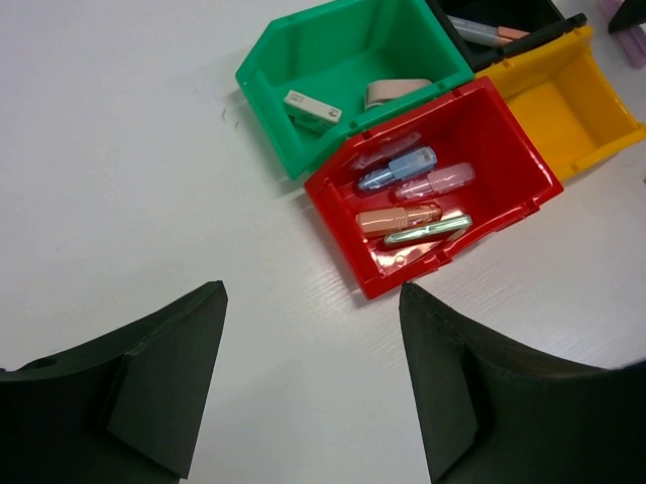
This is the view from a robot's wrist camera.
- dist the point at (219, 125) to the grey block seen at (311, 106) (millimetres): 95
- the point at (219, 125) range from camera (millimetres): 391
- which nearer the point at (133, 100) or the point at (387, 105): point at (387, 105)
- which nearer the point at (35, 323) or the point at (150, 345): point at (150, 345)
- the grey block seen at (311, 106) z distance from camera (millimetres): 371
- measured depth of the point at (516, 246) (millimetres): 395
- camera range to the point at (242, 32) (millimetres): 420
